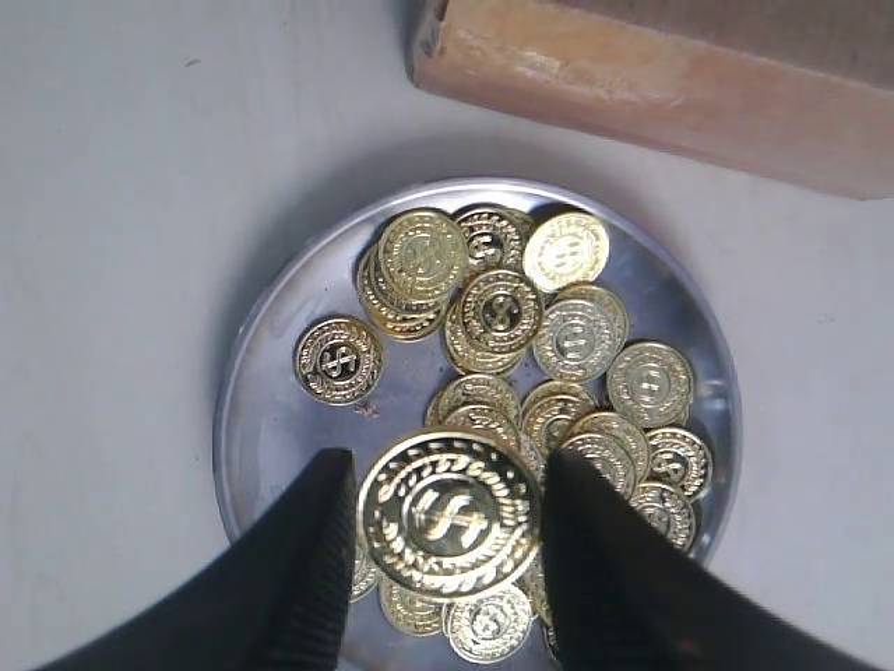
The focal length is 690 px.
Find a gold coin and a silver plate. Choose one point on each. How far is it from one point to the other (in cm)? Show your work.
Gold coin: pixel (337, 352), depth ≈ 26.4 cm
Silver plate: pixel (271, 427), depth ≈ 26.4 cm
Gap across the image ≈ 3.8 cm
Depth gap = 26.4 - 26.4 = 0.0 cm
Straight-line distance = sqrt(gap across the image^2 + depth gap^2) = sqrt(3.8^2 + 0.0^2) = 3.8 cm
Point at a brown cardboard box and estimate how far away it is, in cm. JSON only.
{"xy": [764, 87], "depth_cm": 18.4}
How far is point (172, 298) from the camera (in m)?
0.26
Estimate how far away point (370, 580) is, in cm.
26.8
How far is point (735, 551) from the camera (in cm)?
28.7
